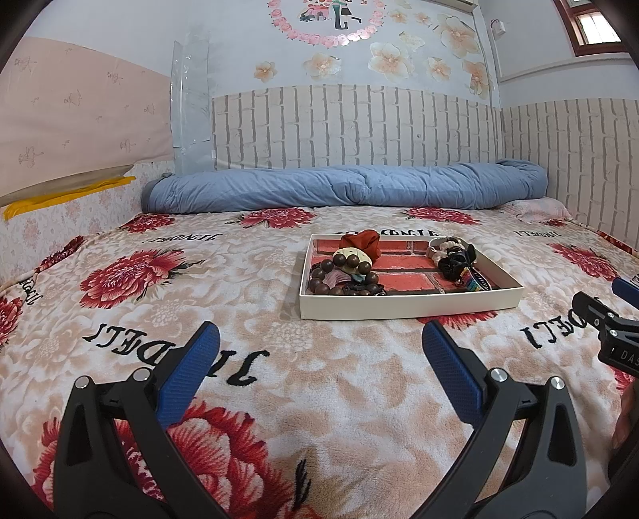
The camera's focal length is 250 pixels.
Which is farther out, the tray at pixel [407, 306] or the point at [455, 170]?
Options: the point at [455, 170] | the tray at pixel [407, 306]
Answer: the point at [455, 170]
Which is nearer to the camera, would you say: the point at [189, 87] or the point at [406, 377]?
Options: the point at [406, 377] | the point at [189, 87]
Answer: the point at [406, 377]
From this vantage point, how far off is the point at [148, 294]?
Options: 0.33 meters | 0.16 meters
Answer: 0.33 meters
Between the point at [417, 141] and the point at [367, 391], which is further from where the shot was taken?
Options: the point at [417, 141] | the point at [367, 391]
Answer: the point at [417, 141]
Report the depth value at the point at [382, 410].
Options: 0.17 meters | 0.09 meters
Answer: 0.17 meters
how far is it the tray at pixel [407, 306] to the point at [148, 294]
Options: 0.39 meters | 0.83 meters
Answer: 0.39 meters
